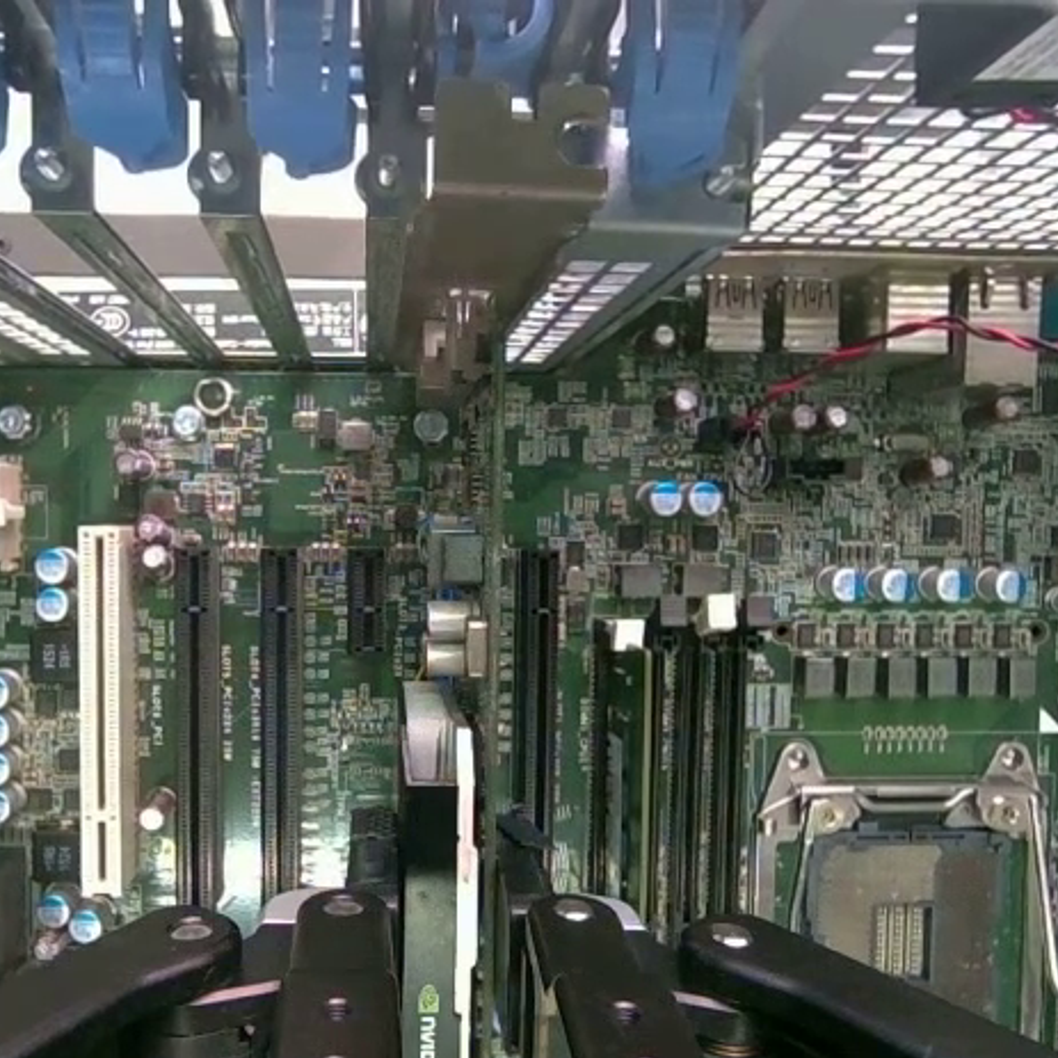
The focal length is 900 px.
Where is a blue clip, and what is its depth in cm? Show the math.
Pixel: (300, 69)
Edges: (245, 91), (352, 81)
Apparent span = sqrt((352 - 245)**2 + (91 - 81)**2) = 107 px
Real span ~ 1.2 cm
Depth = focal length * real span / apparent span = 900 * 1.2 / 107 = 10.1 cm
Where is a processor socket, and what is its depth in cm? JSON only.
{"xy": [906, 880], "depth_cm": 22.6}
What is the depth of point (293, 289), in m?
0.150
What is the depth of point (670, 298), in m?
0.208
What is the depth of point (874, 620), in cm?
22.5
